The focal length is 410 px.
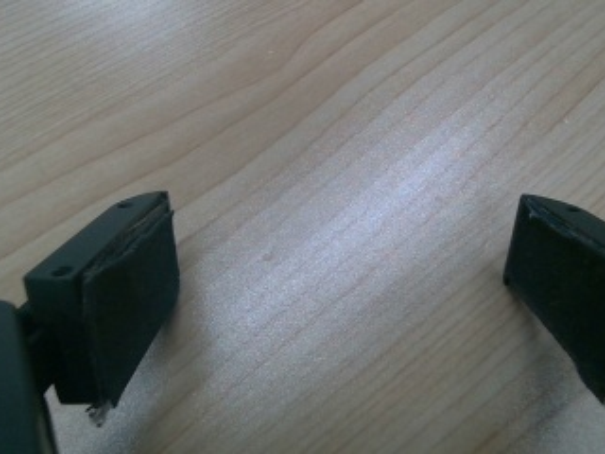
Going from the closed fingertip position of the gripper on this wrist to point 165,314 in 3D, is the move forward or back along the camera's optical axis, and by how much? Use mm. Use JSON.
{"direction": "back", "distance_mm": 18}

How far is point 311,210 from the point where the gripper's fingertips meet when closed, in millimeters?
16

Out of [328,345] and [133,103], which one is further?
[133,103]

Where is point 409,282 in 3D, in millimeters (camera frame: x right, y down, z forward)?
(28, 14, 105)

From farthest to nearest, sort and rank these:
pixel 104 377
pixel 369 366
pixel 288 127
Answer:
pixel 288 127 → pixel 369 366 → pixel 104 377

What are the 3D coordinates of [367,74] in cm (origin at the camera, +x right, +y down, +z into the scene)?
(2.1, -4.9, 13.2)

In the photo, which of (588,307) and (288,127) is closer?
(588,307)

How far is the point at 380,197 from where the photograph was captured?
0.114 meters

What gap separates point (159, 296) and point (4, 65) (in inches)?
4.08

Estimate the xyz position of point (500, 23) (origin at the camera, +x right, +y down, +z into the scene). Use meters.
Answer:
(0.070, -0.072, 0.141)

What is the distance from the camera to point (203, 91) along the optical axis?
0.128 metres

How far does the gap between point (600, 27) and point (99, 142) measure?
172 mm

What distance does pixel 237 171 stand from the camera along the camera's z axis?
117 mm

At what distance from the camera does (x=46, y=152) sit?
0.119m

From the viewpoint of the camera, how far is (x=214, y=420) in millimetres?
92

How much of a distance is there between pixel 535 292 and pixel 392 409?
0.041 metres

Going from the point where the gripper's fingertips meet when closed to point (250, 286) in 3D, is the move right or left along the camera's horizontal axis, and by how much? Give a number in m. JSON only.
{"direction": "left", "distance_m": 0.027}

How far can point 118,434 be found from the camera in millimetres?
91

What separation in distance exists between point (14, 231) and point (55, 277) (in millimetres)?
63

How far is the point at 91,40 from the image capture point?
0.448 feet

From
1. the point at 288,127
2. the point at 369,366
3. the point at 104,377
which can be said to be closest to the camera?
the point at 104,377

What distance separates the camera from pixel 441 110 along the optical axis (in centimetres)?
12.6

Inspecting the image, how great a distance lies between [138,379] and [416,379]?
0.065m

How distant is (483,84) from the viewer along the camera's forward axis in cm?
13.1

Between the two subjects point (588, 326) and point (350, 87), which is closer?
point (588, 326)

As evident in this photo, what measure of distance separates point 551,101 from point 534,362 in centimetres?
8.3

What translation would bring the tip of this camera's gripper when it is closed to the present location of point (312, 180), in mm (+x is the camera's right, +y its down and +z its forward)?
(-11, -20, 4)
